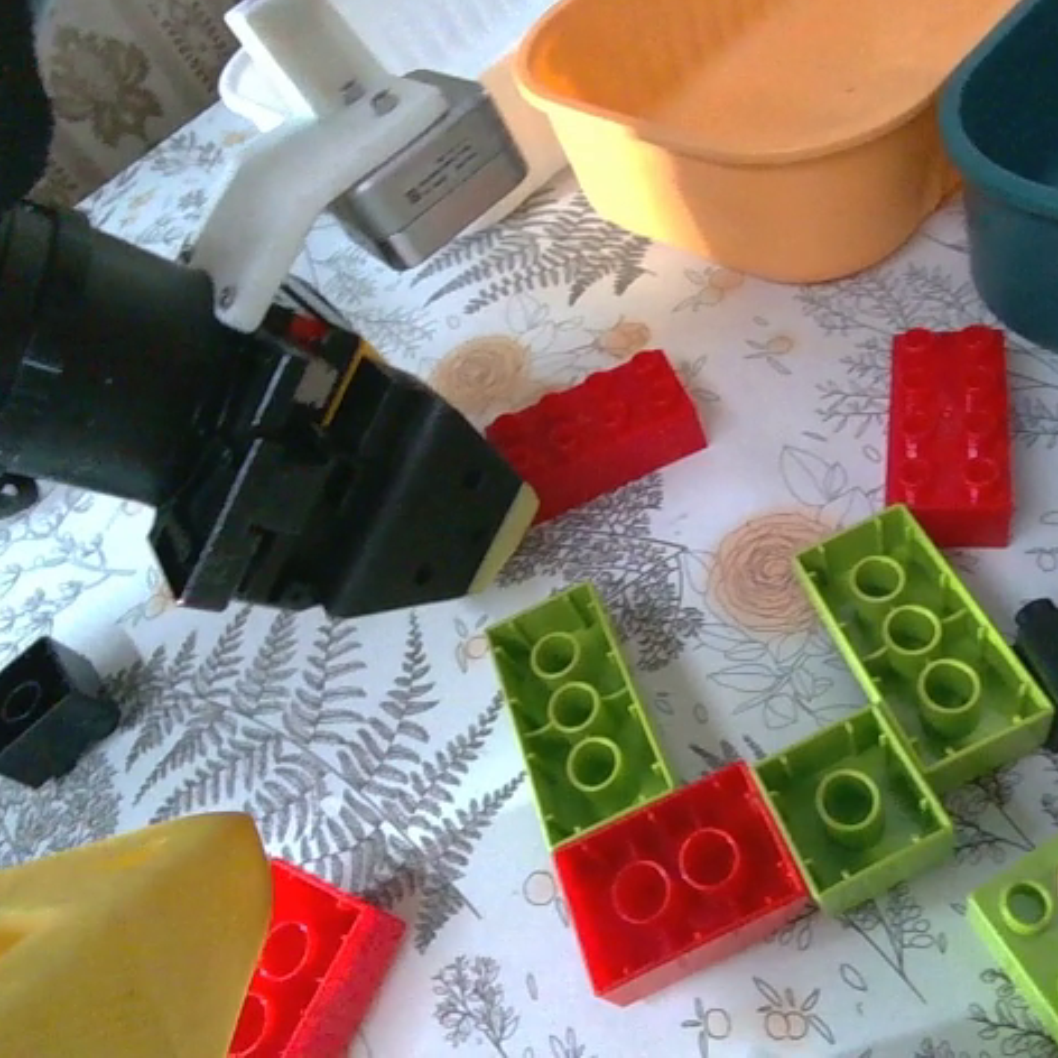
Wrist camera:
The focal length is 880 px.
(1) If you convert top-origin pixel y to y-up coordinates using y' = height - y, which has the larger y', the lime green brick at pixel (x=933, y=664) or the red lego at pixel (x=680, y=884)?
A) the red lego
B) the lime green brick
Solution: B)
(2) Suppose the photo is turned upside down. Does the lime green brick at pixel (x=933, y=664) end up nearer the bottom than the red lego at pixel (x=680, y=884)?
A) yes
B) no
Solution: A)
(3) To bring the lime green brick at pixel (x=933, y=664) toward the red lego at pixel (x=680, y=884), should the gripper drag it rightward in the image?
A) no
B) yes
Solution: A)
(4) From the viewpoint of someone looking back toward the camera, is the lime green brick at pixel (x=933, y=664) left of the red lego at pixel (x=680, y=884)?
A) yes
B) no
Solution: A)
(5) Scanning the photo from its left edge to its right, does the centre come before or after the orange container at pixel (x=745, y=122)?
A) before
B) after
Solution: A)
